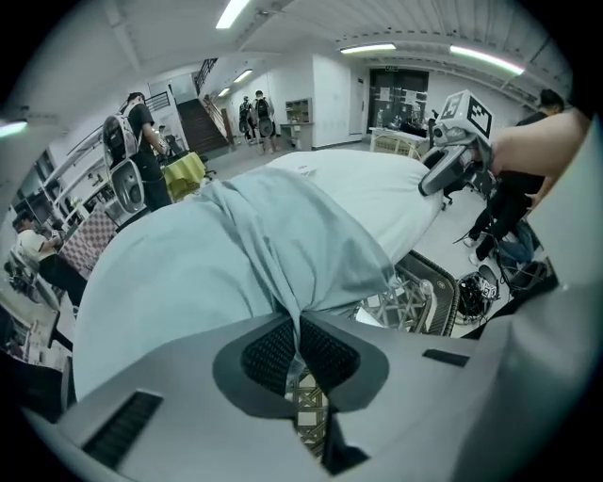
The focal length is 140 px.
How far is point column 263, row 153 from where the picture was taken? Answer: 3.5 metres.
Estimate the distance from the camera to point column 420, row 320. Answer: 0.2 metres.
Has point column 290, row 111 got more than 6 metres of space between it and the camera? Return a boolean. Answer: False
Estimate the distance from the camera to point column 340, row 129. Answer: 3.3 metres.
